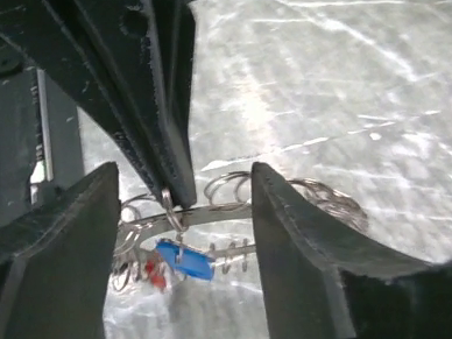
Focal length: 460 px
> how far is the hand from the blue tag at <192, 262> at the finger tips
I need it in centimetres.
6.6 centimetres.
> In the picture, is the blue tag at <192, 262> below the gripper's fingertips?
Yes.
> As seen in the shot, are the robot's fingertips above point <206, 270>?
Yes.
